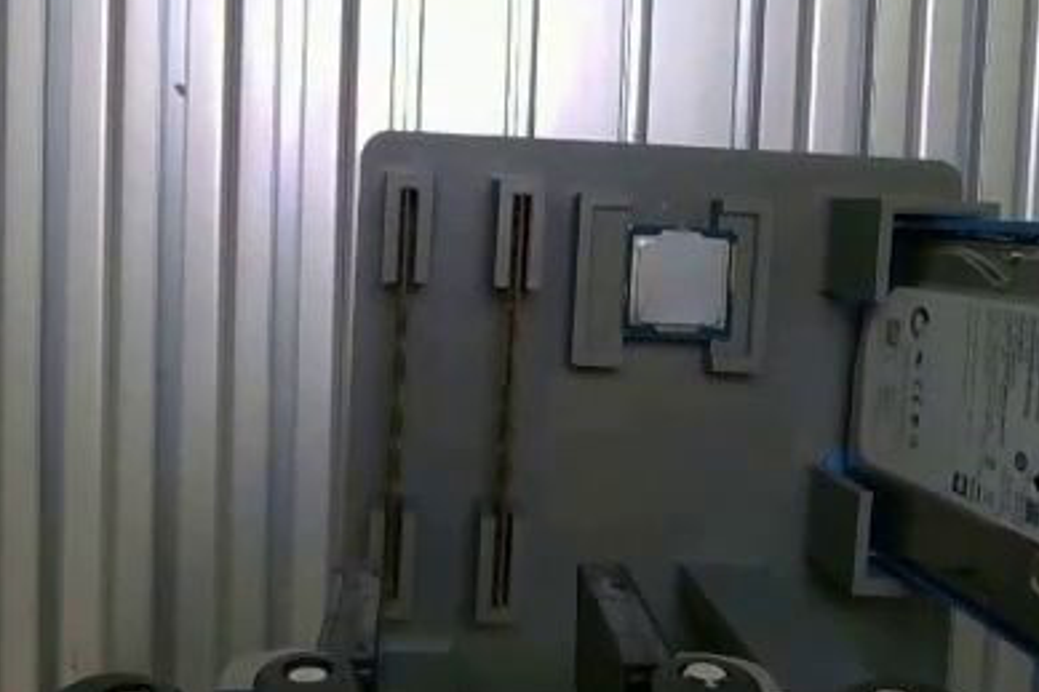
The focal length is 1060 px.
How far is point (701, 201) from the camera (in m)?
0.356
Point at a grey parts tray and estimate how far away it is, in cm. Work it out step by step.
Position in the image: (663, 436)
Opposite edges: (352, 411), (843, 432)
Span in the image = sqrt((843 - 352)^2 + (432 - 411)^2) = 491 px
Actual span: about 16.9 cm
Distance from the camera = focal length * actual span / span in the image = 1060 * 16.9 / 491 = 36.5 cm
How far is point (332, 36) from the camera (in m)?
0.359
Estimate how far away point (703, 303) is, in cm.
34.8
